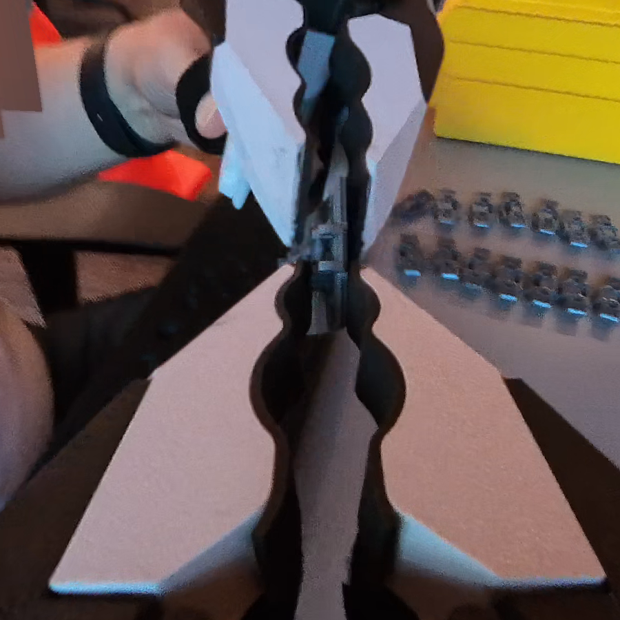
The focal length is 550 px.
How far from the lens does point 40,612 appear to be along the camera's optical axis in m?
0.063

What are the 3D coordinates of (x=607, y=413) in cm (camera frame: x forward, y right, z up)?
(26.1, 14.6, -5.1)

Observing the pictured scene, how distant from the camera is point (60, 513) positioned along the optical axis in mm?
74

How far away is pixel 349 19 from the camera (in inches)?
7.45

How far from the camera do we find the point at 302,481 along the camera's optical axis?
0.240 metres

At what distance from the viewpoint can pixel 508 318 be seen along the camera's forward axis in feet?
1.005

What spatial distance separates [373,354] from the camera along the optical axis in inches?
4.17

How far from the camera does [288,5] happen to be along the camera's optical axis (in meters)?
0.181

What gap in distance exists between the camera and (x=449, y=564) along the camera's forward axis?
65 millimetres

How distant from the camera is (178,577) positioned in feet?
0.214
